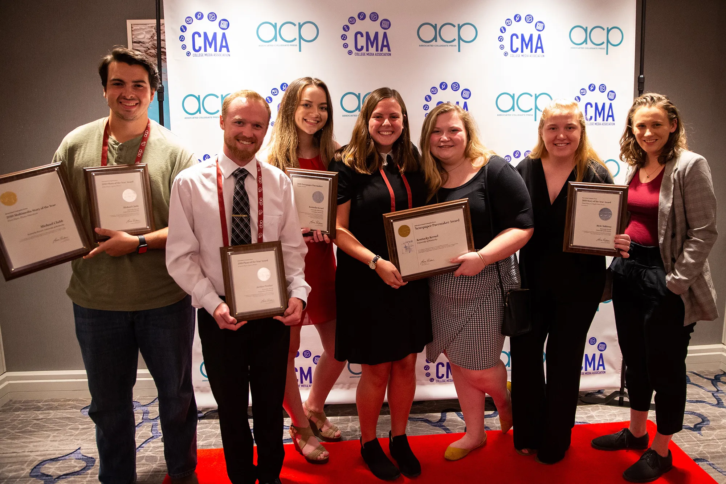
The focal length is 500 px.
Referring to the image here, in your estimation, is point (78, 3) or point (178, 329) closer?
point (178, 329)

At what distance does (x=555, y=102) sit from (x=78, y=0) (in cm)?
316

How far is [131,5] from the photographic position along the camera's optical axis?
3387 mm

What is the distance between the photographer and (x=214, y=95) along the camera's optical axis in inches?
123

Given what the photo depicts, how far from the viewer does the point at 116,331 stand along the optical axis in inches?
89.4

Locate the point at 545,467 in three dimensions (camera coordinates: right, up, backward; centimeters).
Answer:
(98, -120, -266)

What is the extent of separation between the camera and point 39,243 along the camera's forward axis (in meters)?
2.05

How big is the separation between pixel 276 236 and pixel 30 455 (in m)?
2.16

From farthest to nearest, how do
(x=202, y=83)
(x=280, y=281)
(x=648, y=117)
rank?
1. (x=202, y=83)
2. (x=648, y=117)
3. (x=280, y=281)

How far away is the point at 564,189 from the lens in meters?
2.49

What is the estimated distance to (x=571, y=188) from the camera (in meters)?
2.39

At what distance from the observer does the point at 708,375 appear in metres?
3.94

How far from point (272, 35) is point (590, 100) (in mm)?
2123

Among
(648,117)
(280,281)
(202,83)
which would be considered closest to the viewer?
(280,281)

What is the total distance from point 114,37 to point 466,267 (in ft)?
9.45

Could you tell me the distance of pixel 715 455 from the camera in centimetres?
281

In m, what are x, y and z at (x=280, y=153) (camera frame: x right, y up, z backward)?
(-0.43, 0.47, -2.60)

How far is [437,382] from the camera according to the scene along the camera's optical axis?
140 inches

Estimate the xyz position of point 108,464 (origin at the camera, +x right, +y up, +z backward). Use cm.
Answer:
(-121, -106, -237)

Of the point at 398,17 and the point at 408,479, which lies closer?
the point at 408,479

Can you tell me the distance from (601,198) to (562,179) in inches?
8.6

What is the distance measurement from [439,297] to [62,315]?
2841 millimetres
